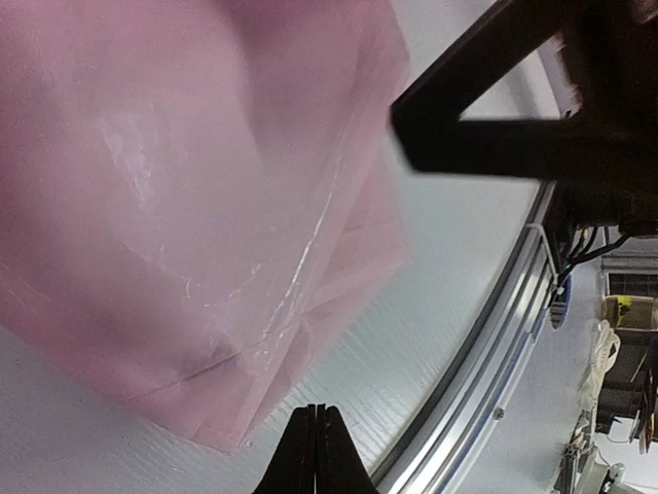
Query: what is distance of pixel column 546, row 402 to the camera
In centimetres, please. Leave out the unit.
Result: 35.1
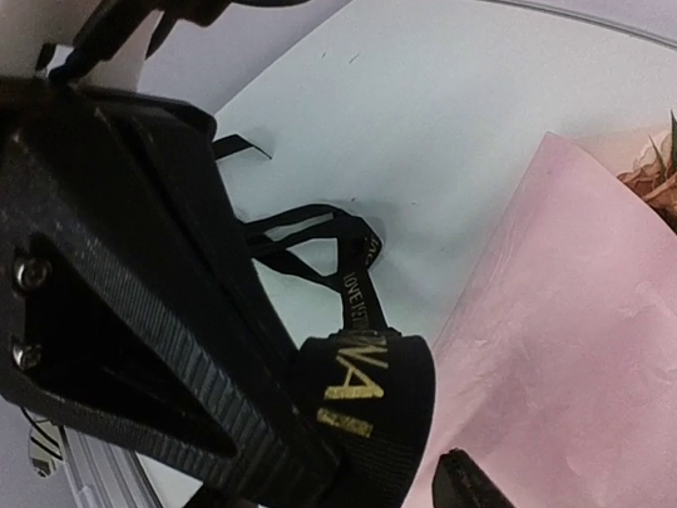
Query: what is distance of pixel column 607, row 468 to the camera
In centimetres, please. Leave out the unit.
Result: 18.7
